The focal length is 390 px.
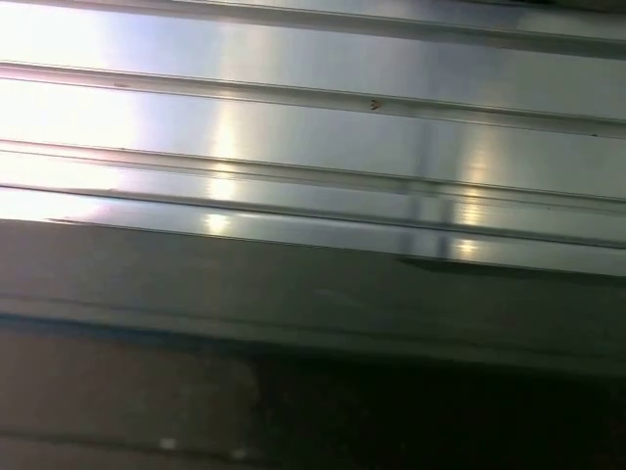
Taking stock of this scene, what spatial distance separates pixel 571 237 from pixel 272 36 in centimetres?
19.7

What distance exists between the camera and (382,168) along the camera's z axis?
0.690 feet

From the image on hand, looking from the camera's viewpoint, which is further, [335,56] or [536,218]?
[536,218]

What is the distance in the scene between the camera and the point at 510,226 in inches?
8.53

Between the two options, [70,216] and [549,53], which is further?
[70,216]

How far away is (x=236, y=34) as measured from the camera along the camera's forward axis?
0.641 feet

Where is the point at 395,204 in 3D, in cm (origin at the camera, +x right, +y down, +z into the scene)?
(4.7, -2.0, 21.7)

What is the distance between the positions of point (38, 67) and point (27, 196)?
7.0 centimetres

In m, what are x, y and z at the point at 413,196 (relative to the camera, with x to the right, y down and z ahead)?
(0.057, -0.024, 0.216)

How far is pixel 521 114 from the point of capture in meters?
0.198

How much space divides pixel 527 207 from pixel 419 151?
7.0cm

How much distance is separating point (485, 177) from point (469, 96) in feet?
0.146

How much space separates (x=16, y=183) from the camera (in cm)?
21.6

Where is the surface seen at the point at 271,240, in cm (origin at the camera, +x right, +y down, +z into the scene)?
(-2.1, 0.1, 20.6)

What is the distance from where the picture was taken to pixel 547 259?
21.1cm

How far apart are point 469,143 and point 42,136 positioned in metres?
0.229

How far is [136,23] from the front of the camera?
0.642ft

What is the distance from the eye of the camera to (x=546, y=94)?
194mm

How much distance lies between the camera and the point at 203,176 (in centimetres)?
21.5

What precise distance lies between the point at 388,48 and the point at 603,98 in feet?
0.364
